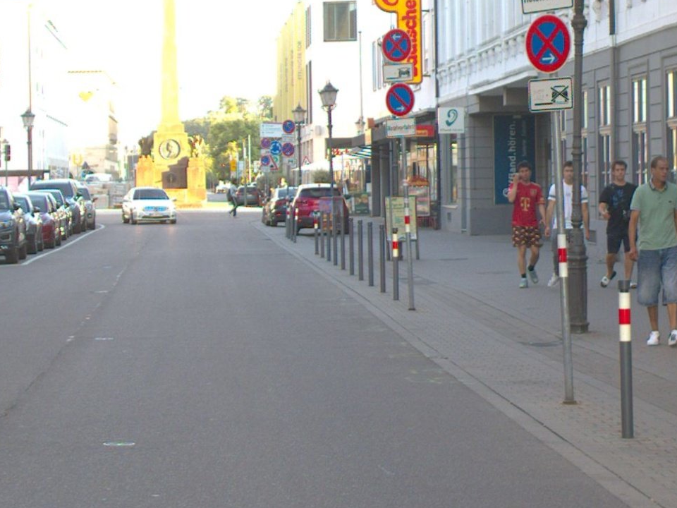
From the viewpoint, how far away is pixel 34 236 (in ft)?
157

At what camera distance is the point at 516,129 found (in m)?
65.9

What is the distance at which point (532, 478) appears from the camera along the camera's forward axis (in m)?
12.8

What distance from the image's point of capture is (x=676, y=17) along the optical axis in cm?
3898

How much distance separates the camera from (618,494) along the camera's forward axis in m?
12.1

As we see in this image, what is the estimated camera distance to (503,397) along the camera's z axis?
17563 millimetres

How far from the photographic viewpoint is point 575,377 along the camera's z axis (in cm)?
1952

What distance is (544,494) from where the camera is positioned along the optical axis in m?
12.1

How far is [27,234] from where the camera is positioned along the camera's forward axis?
4782 centimetres
